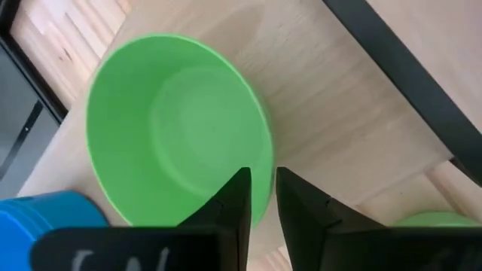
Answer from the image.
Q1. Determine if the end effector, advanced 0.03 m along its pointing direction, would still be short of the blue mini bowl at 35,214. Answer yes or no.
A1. yes

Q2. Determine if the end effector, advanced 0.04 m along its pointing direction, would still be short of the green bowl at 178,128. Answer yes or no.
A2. yes

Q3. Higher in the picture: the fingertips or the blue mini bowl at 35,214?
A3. In the picture, the fingertips appear higher than the blue mini bowl at 35,214.

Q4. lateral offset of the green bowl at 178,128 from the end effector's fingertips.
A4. Lining my fingers up with the green bowl at 178,128 takes a sideways move of 2.2 in left.

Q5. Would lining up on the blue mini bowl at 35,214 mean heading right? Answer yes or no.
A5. no

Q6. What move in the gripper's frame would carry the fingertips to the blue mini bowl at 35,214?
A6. The TCP reaches the blue mini bowl at 35,214 after a tool-frame translation of 6.8 in left, 2.6 in down and 2.4 in forward.

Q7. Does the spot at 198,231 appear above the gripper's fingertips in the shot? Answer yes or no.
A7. No.

